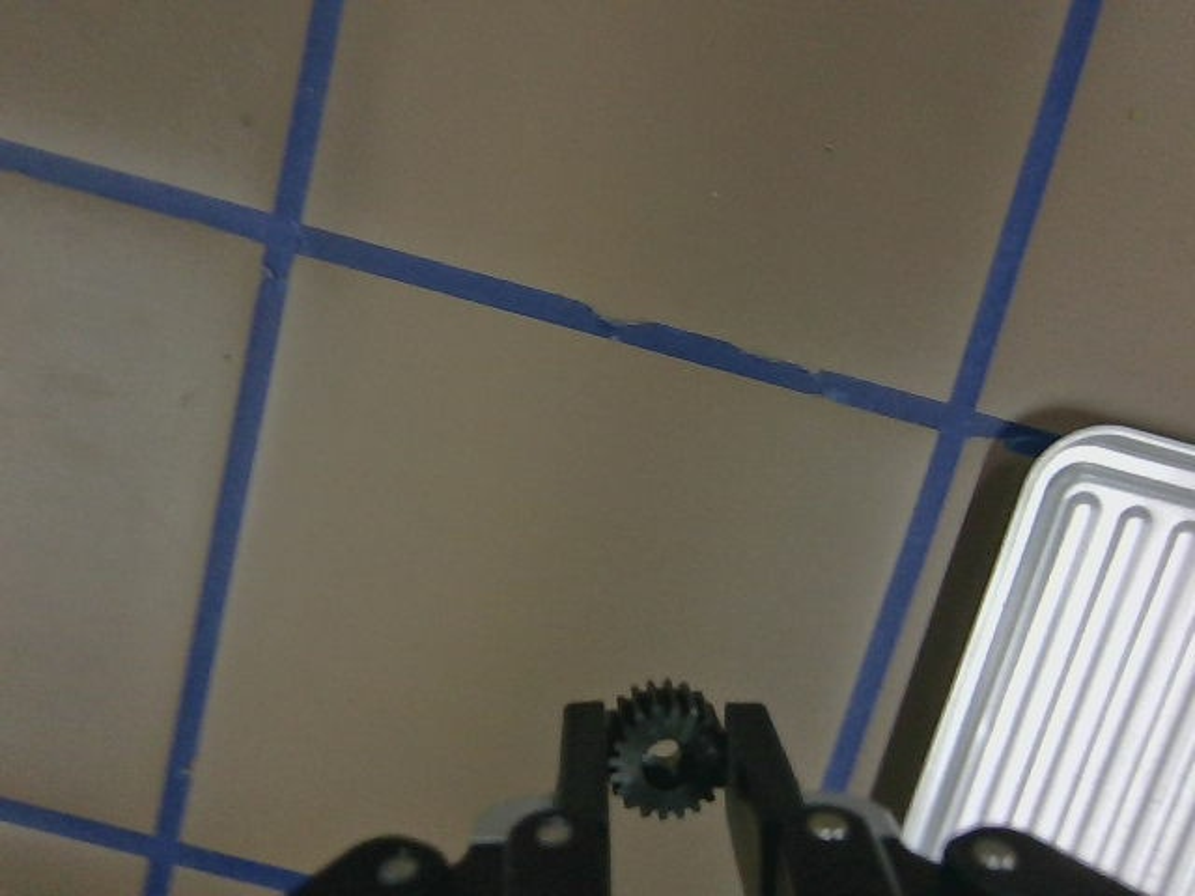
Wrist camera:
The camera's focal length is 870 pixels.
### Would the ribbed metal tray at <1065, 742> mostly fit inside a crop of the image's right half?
yes

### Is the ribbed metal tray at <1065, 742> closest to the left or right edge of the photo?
right

